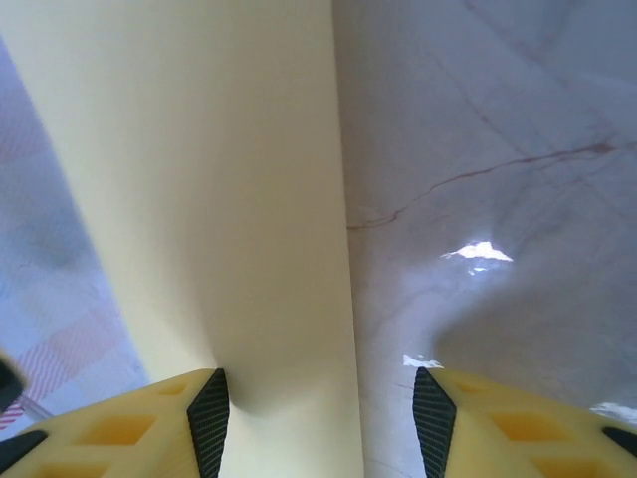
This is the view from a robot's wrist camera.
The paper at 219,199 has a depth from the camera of 102 mm.
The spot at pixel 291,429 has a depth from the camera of 134 mm.
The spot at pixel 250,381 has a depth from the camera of 126 mm.
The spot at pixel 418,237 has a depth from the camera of 80 mm.
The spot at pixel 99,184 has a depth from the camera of 127 mm.
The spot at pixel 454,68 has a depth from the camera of 62 mm.
